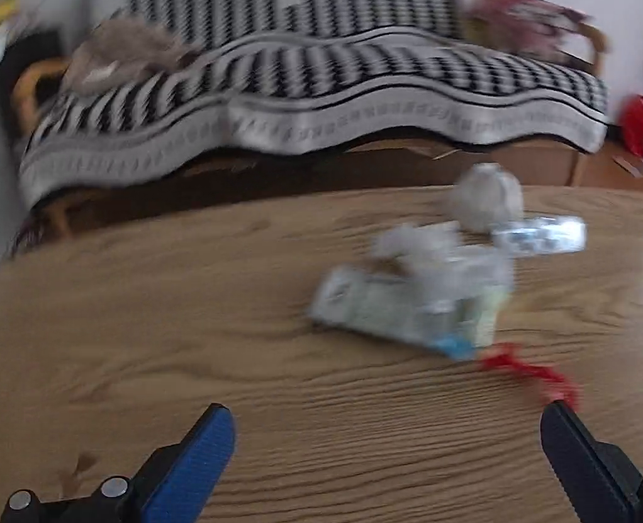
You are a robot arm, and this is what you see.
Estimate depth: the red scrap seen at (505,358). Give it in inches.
I'd estimate 9.2 inches.
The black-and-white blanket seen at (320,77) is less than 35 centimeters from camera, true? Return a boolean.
False
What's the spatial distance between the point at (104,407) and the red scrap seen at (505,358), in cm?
Close to 28.8 centimeters.
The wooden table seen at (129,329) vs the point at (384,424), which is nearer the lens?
Should be the point at (384,424).
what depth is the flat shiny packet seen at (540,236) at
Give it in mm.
Roughly 312 millimeters.
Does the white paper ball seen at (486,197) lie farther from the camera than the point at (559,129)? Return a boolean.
False
